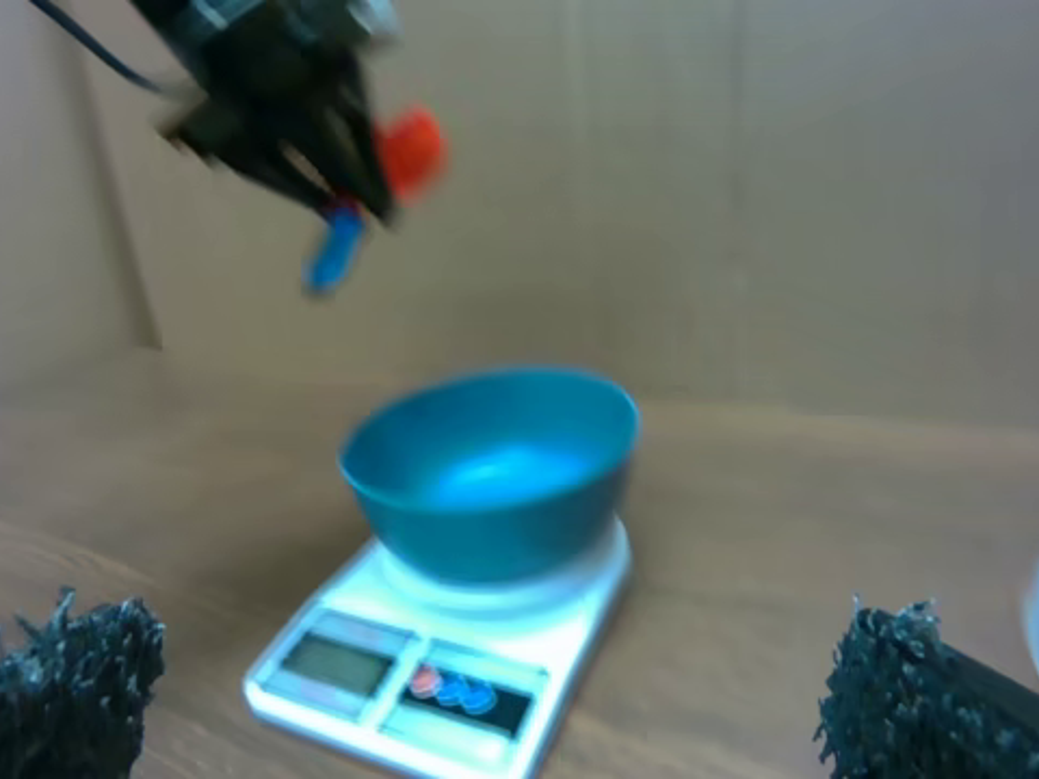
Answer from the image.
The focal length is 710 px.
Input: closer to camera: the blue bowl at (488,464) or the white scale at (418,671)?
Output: The white scale
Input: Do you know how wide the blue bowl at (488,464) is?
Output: 15.3 centimetres
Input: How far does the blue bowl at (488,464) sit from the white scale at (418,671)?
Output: 15.8 centimetres
